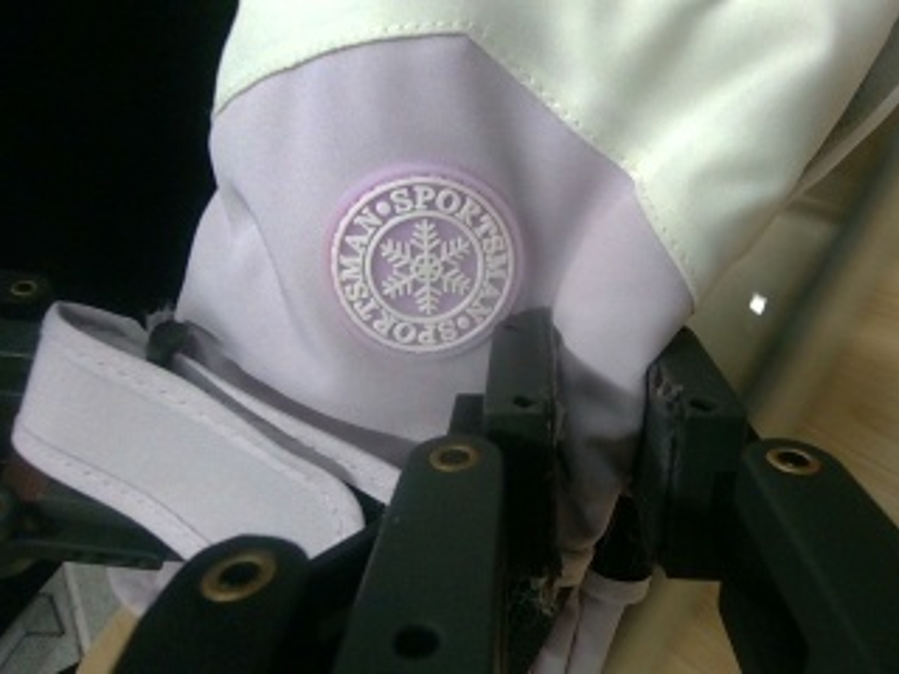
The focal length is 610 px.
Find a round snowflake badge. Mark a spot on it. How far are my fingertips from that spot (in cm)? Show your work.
Where the fingertips would meet: pixel (575, 372), depth ≈ 11.2 cm
Round snowflake badge: pixel (425, 259), depth ≈ 9.0 cm
Forward = object depth - fingertip depth = 9.0 - 11.2 = -2.2 cm
Right of the fingertips ≈ -2.4 cm
Down from the fingertips ≈ -1.8 cm
Straight-line distance = √(forward² + right² + down²) = √((-2.2)² + (-2.4)² + (-1.8)²) = 3.7 cm
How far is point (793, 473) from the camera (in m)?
0.07
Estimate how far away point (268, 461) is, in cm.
9.4
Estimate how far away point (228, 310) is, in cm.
9.9
